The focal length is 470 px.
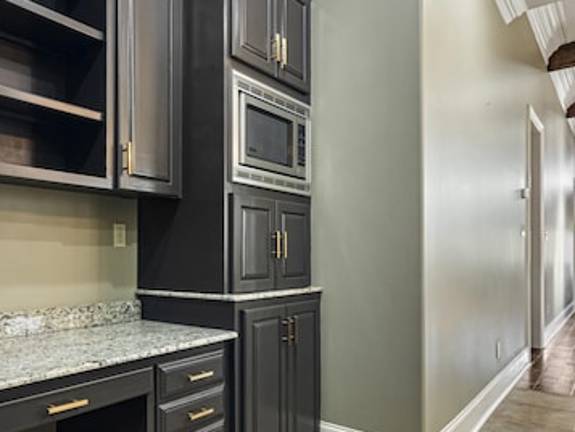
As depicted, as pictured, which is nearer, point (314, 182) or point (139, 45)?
point (139, 45)

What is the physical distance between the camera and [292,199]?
2.60 m

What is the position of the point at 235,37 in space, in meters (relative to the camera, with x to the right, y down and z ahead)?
(-0.25, -0.82, 2.24)

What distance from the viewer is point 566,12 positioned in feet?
17.7

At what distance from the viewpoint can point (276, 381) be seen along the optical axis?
7.46 ft

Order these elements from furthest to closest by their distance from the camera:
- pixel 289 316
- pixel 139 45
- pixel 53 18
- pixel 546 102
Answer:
pixel 546 102 > pixel 289 316 > pixel 139 45 > pixel 53 18

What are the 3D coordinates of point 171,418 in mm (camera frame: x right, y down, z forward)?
(-447, 782, 1716)

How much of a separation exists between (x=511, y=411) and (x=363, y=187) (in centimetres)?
222

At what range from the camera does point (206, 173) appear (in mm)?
2179

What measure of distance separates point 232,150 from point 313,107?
812 millimetres

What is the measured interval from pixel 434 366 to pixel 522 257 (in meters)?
2.72

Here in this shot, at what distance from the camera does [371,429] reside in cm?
252

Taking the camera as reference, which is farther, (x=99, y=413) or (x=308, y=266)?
(x=308, y=266)

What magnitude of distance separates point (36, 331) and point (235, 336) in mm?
869

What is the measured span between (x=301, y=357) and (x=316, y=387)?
26cm

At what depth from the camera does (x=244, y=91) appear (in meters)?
2.26

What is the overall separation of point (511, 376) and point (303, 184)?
286 centimetres

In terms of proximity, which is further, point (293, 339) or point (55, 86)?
point (293, 339)

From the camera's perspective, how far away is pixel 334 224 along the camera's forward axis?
106 inches

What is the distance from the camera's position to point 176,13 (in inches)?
87.8

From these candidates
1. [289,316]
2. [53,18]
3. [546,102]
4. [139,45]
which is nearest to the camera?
[53,18]

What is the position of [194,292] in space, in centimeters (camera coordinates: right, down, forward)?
(-45, 36, 217)

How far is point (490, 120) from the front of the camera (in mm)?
3832
